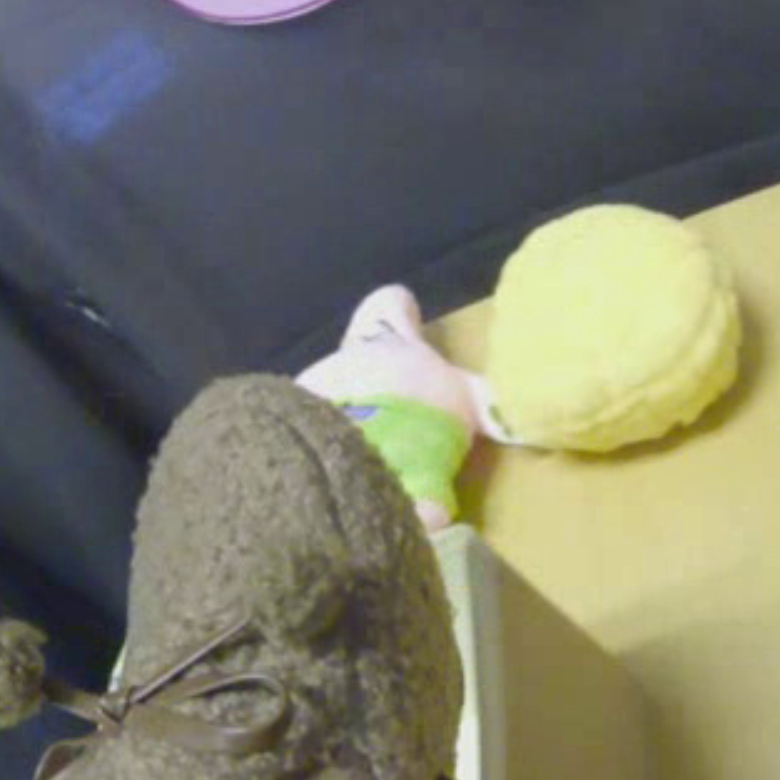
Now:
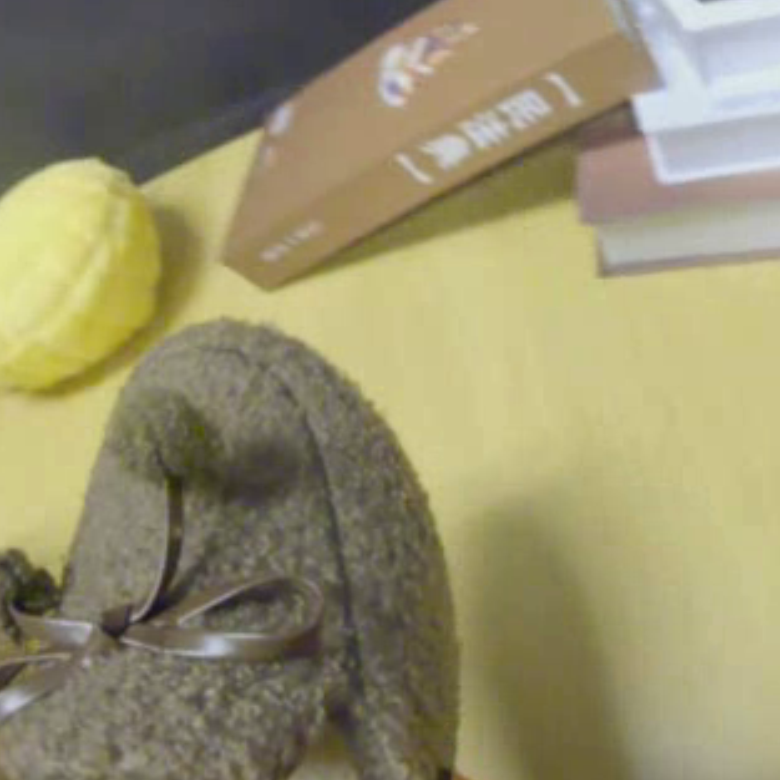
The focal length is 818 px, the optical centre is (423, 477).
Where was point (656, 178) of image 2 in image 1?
out of view
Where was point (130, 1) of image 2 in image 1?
[605, 45]
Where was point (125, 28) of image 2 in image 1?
[598, 73]
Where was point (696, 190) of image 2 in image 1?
out of view
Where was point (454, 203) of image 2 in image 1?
out of view
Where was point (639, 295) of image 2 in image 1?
out of view
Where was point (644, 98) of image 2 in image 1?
out of view
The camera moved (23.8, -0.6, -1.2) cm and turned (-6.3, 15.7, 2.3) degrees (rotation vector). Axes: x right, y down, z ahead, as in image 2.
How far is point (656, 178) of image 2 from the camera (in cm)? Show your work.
Match in image 1: out of view, so can't triangulate
Estimated depth: about 34.9 cm
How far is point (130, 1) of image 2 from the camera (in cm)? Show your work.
Match in image 1: (605, 45)
Lens distortion: too large to triangulate
Estimated depth: about 57.8 cm
